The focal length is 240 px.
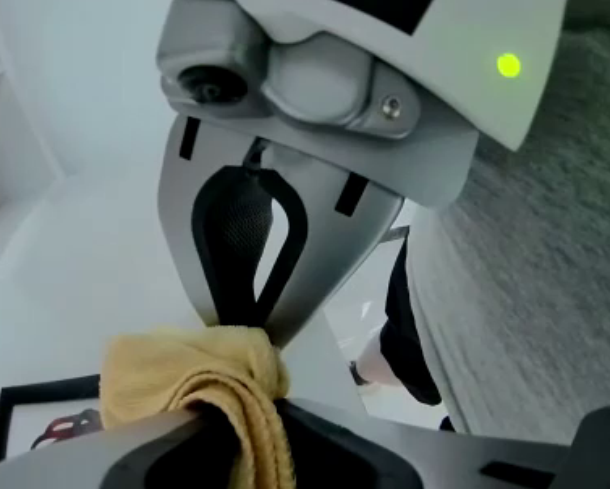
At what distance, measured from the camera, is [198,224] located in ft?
0.362

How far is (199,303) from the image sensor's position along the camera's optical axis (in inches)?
4.62

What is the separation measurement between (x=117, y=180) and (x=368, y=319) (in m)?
0.994

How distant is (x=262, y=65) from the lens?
0.071 m

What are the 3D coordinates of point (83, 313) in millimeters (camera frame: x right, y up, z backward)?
(-178, -52, -141)

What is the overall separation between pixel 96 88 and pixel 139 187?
224 millimetres

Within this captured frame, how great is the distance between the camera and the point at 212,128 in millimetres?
101

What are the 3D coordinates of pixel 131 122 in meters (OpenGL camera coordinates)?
(-0.298, 0.236, -0.356)

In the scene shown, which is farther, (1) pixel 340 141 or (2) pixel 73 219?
(2) pixel 73 219

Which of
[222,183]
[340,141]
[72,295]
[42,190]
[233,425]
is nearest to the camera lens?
[233,425]

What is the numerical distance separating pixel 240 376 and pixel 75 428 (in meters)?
0.125

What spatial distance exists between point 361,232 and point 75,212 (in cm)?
37.3

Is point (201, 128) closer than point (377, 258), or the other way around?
point (201, 128)

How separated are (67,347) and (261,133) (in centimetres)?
20.0

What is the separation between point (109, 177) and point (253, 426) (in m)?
0.441

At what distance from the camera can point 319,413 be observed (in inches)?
2.71

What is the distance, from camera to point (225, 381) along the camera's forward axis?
0.074 meters

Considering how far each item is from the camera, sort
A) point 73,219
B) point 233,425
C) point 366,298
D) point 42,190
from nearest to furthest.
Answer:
point 233,425 < point 73,219 < point 42,190 < point 366,298

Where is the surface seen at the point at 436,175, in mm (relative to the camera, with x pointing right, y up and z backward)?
(47, 25, -87)

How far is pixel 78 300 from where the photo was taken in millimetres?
150

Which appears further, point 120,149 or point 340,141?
point 120,149

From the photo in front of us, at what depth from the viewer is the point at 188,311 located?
0.155 metres

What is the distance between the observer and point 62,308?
142mm
